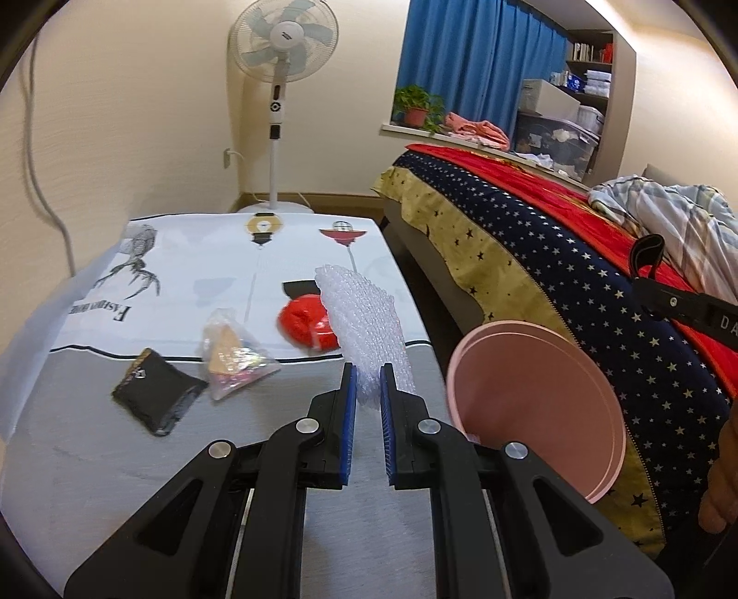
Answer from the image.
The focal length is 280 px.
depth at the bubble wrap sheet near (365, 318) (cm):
14.9
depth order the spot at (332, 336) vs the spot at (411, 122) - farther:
spot at (411, 122)
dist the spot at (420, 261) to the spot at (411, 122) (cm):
120.2
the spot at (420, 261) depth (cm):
83.9
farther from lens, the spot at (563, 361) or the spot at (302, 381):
spot at (563, 361)
